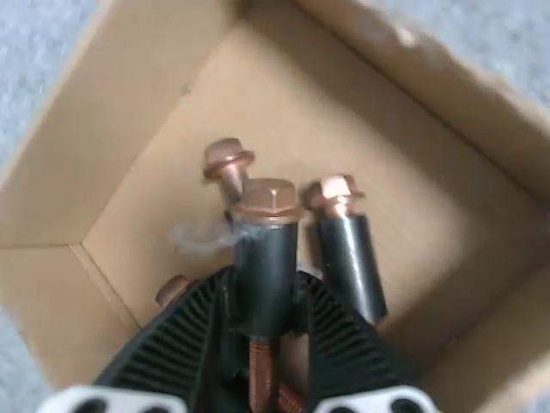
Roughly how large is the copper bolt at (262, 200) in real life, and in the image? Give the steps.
Real size ≈ 1.6 cm
Endpoints: (241, 200), (296, 200)
Apparent size = 296 - 241 = 55 px
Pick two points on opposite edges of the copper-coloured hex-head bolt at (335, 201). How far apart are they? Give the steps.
Real size ≈ 1.4 cm
Endpoints: (335, 175), (335, 217)
Apparent size = 217 - 175 = 42 px
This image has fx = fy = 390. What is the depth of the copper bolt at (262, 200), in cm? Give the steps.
Depth = focal length · real size / apparent size = 390 · 1.6 / 55 = 11.3 cm
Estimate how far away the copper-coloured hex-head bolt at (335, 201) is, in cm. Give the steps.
Depth = focal length · real size / apparent size = 390 · 1.4 / 42 = 13.0 cm
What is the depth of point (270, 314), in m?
0.115
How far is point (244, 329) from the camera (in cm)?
11.8
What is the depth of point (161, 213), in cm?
17.8
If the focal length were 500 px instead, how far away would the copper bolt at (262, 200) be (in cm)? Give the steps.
Depth = focal length · real size / apparent size = 500 · 1.6 / 55 = 14.5 cm
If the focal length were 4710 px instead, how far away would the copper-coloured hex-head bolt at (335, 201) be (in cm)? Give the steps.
Depth = focal length · real size / apparent size = 4710 · 1.4 / 42 = 157.0 cm
